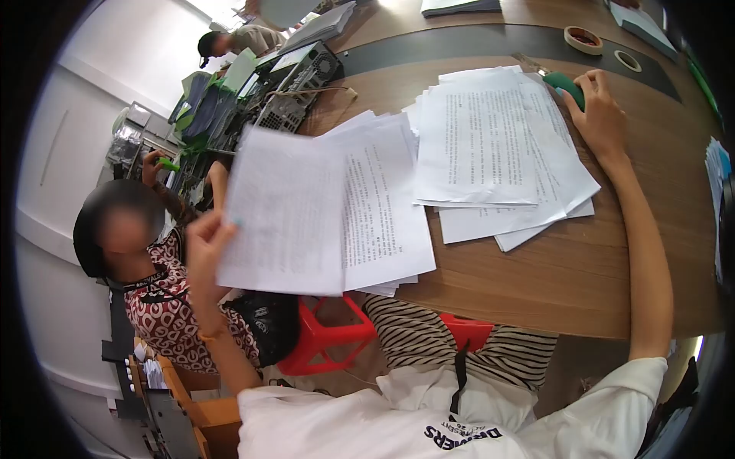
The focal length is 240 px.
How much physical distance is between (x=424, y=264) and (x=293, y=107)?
1.431 ft

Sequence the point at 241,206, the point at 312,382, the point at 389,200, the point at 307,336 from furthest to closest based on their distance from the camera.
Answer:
the point at 312,382, the point at 307,336, the point at 389,200, the point at 241,206

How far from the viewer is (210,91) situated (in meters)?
0.586

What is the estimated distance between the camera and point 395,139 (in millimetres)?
306

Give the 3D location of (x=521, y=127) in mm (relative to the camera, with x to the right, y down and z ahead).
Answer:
(189, -138, 245)

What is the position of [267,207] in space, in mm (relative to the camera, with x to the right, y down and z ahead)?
(-134, -31, 266)

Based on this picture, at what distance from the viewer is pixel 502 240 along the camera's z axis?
23.3 cm

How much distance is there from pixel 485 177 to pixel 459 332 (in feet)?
1.247

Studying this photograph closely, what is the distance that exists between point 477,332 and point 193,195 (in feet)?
2.833

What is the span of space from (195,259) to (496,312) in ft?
1.096

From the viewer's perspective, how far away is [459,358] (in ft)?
1.259

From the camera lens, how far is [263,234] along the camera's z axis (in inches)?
10.11

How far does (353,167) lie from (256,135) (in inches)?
5.83

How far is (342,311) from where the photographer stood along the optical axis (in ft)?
3.692

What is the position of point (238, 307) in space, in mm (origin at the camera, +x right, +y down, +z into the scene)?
(-442, 238, 629)

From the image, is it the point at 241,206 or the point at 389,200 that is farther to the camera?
the point at 389,200

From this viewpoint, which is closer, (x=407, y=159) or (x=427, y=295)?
(x=427, y=295)

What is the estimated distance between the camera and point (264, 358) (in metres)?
0.581

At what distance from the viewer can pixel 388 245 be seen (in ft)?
0.920

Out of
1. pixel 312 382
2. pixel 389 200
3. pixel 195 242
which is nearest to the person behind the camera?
pixel 195 242

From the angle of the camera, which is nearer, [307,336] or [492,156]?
[492,156]

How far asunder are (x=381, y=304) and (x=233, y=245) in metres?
0.395

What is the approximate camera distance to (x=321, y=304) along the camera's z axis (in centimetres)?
114.8
